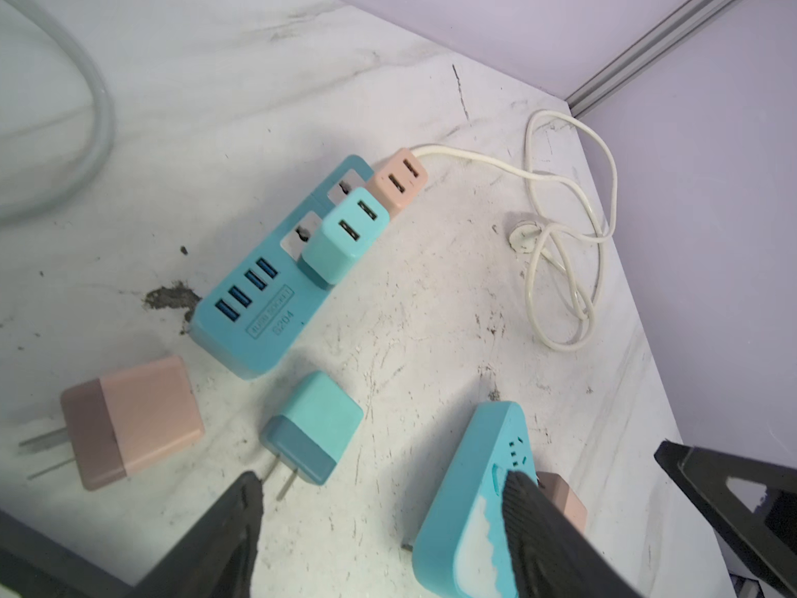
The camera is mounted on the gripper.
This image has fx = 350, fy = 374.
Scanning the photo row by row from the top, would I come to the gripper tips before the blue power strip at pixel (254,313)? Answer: No
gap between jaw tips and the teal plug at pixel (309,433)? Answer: 4.2 inches
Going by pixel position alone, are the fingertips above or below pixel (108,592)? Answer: Above
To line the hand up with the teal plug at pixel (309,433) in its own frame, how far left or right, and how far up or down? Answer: Left: 1.6 inches / down: 2.4 inches
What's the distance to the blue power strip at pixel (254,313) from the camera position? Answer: 7.4 inches
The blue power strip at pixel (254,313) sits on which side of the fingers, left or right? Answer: Left
